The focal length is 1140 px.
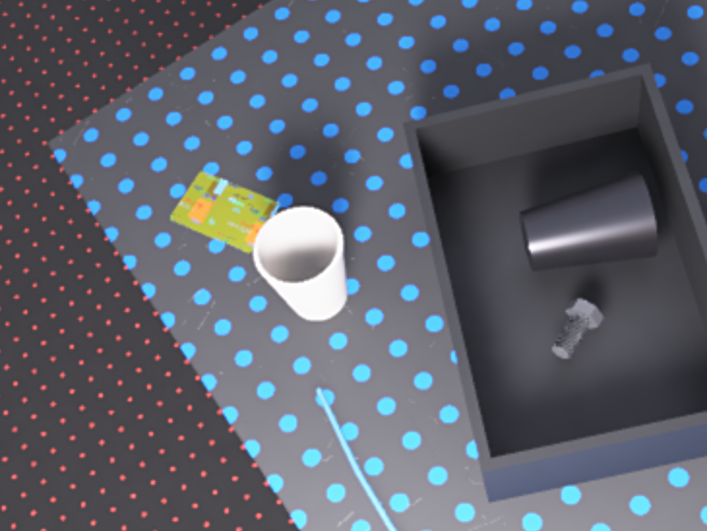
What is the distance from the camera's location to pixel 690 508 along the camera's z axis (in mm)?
817

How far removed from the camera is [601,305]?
0.902 m

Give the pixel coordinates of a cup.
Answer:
[305,258]

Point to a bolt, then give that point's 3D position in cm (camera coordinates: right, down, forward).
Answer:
(576, 326), at (17.1, 4.7, 87.7)

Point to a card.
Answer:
[225, 212]

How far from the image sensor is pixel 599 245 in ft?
2.860

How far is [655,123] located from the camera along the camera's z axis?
0.898 metres

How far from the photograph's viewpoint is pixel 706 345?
87.1 cm

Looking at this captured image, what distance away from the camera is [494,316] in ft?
2.995

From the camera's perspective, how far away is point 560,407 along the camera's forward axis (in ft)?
2.846

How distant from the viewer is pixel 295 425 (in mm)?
902

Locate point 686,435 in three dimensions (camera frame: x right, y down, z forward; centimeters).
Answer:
(23.0, 11.7, 78.3)

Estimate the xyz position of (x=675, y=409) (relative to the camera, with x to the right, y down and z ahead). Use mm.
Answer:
(241, 108, 851)

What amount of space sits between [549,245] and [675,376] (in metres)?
0.138
